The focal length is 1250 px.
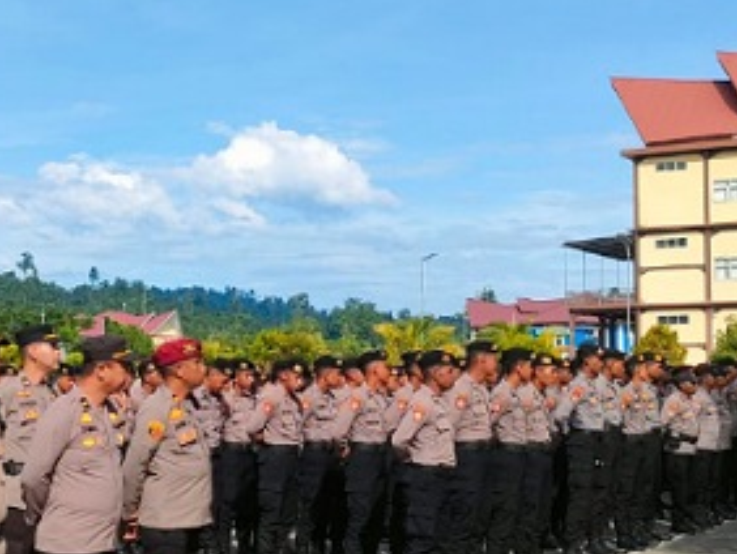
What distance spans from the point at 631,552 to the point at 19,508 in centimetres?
832

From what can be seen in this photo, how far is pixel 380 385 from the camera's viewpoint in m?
11.9

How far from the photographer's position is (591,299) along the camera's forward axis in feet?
223

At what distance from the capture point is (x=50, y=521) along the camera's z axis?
6.04m

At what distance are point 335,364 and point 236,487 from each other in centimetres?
175

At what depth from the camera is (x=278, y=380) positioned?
12.4m

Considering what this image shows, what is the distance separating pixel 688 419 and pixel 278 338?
28960 millimetres

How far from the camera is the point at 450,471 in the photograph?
9.61 metres

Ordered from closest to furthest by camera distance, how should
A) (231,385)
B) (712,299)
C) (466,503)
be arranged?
1. (466,503)
2. (231,385)
3. (712,299)

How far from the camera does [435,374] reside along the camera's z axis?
10086 mm

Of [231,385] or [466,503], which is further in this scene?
[231,385]

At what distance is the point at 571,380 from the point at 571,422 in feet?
1.84

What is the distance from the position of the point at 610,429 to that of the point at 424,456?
13.4ft

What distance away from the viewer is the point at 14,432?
8.01 metres

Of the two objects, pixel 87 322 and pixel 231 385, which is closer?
pixel 231 385

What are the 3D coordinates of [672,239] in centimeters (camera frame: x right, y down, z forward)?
(1378, -167, 5998)

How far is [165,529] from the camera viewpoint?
6.84 metres

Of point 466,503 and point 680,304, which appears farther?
point 680,304

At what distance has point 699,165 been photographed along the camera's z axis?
59.7m

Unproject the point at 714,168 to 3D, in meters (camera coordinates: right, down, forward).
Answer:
(15.40, -4.82, 59.31)

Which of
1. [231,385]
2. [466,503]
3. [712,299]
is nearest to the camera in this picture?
[466,503]

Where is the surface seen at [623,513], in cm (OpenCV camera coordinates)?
(265, 250, 1358)

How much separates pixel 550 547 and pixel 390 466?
350 centimetres
